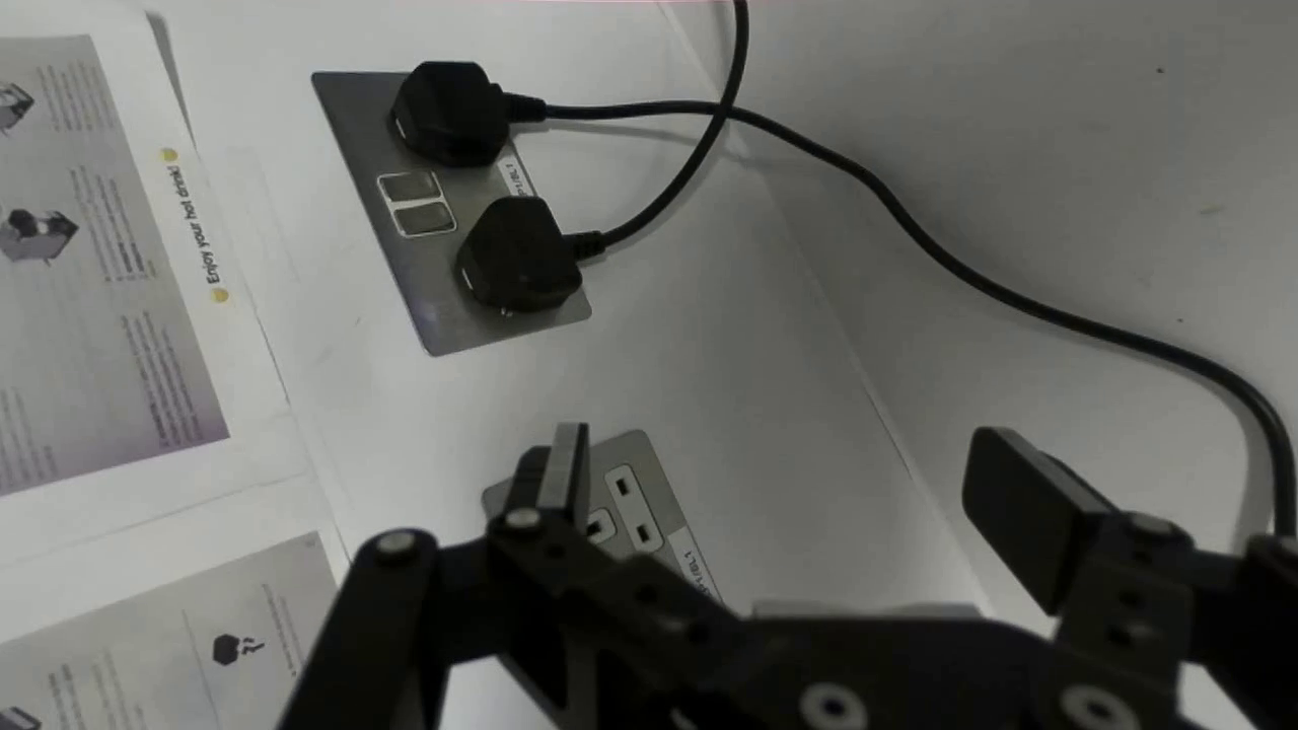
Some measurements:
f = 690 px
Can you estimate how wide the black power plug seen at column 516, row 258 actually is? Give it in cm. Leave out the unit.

4.8

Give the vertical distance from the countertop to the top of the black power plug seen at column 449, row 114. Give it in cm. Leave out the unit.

21.5

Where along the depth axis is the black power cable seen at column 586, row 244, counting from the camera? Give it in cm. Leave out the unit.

33.7

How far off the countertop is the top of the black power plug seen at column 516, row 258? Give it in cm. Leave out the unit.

21.5

